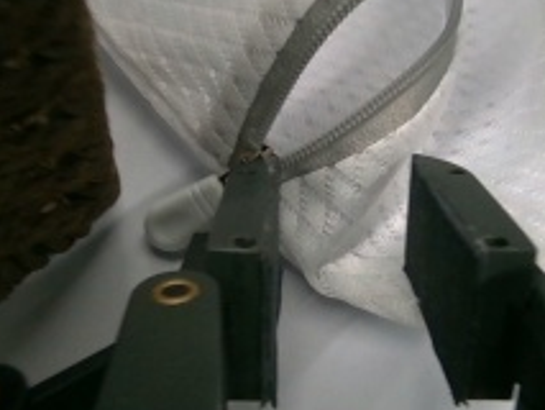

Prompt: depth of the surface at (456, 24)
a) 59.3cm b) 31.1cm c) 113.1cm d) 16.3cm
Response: d

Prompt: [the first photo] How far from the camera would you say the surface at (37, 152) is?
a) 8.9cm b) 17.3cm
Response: a

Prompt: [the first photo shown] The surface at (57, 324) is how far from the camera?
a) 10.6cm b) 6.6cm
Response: a

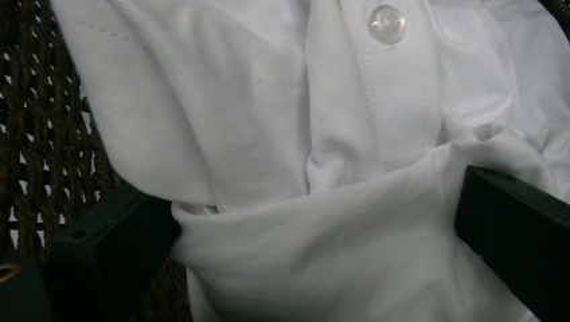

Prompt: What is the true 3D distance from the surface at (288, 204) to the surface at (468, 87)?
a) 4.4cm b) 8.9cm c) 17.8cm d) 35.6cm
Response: b

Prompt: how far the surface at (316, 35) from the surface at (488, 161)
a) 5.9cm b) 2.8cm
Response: a

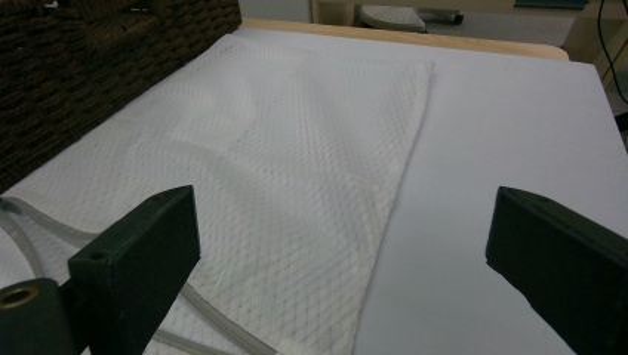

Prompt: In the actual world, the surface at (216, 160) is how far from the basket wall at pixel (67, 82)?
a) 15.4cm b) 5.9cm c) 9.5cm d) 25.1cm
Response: a

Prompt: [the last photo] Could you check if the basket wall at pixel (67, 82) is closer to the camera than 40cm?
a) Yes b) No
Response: a

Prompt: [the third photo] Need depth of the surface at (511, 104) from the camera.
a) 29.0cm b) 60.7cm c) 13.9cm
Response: a

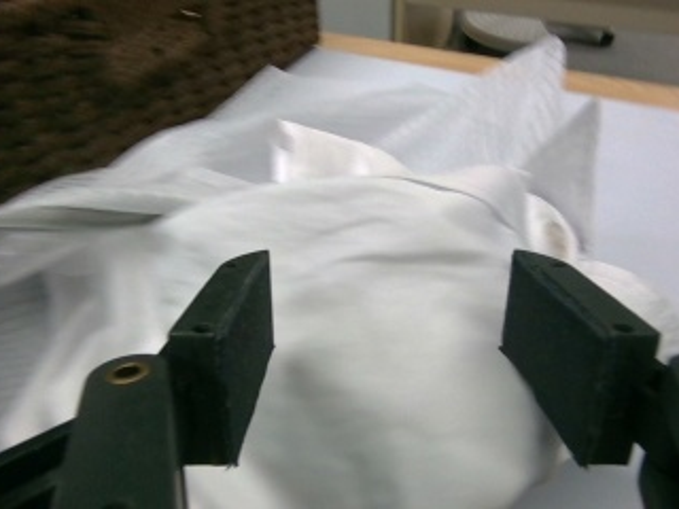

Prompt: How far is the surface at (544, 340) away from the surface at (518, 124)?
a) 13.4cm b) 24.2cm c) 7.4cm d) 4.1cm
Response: b

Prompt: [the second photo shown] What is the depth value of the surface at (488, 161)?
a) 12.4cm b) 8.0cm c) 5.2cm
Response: b

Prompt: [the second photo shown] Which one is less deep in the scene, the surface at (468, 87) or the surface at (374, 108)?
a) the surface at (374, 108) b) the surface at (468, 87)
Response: a

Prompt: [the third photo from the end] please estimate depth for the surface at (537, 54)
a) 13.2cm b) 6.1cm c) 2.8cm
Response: a

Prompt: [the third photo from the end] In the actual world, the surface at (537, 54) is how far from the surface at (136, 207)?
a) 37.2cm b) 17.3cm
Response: b

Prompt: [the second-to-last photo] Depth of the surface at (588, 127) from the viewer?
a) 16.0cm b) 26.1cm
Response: b

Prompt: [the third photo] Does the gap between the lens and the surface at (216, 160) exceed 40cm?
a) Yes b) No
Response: b

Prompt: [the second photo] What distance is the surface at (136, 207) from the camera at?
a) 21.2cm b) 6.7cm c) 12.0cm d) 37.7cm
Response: b

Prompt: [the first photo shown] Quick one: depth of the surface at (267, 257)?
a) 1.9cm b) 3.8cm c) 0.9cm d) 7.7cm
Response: d

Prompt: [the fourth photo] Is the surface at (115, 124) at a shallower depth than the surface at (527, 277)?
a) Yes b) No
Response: b

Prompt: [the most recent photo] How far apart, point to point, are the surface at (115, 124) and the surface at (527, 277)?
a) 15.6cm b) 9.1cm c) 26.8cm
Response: c

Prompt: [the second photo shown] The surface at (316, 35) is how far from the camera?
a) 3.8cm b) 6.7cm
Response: b

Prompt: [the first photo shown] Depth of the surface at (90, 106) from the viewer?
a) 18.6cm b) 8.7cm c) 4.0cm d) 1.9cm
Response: b

